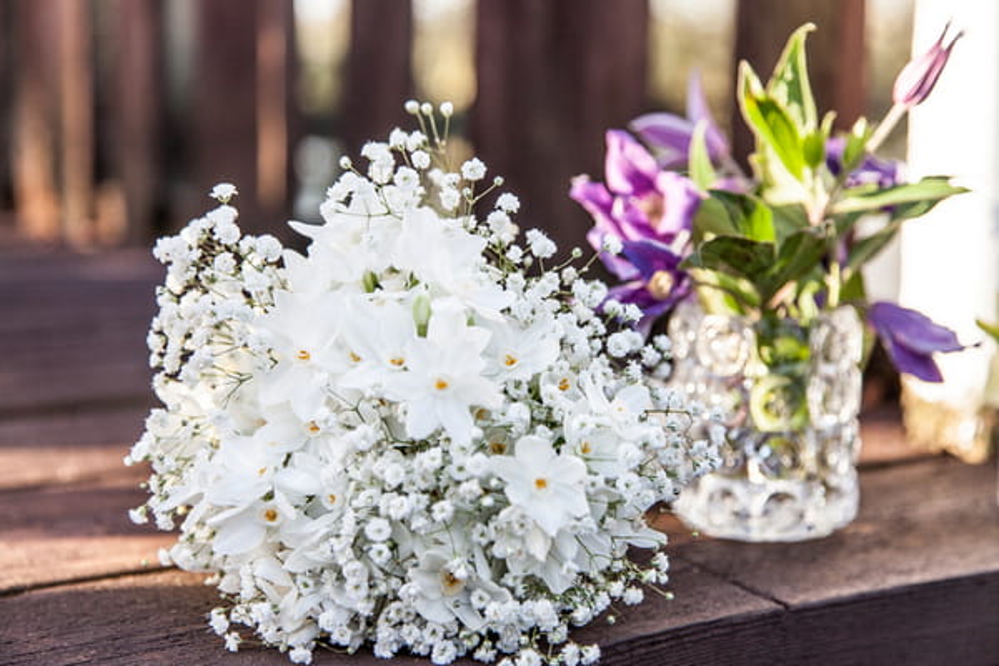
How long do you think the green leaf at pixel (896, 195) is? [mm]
Approximately 50mm
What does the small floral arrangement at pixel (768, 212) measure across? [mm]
Approximately 151mm
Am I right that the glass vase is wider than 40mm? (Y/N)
Y
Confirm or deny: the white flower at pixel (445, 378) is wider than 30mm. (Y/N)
Y
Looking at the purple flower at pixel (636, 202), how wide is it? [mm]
Approximately 53mm
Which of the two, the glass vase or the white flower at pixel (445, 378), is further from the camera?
The glass vase
